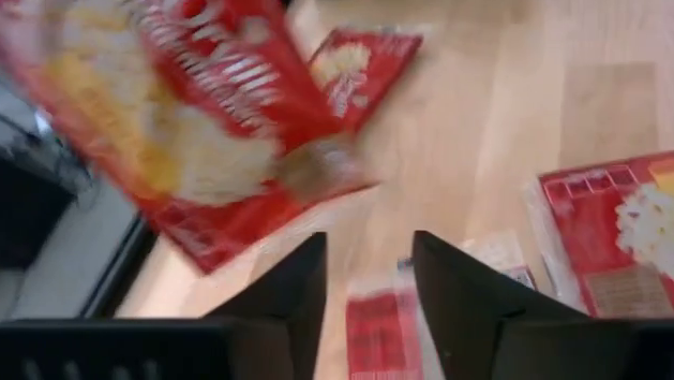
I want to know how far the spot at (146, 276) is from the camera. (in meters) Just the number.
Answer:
0.288
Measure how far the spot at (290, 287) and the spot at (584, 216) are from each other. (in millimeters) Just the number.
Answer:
175
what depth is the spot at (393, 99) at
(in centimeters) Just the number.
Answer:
28.5
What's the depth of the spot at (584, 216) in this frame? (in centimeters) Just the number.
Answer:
17.7
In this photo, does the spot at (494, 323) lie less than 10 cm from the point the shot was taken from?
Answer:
yes
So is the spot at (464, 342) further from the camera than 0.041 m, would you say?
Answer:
yes
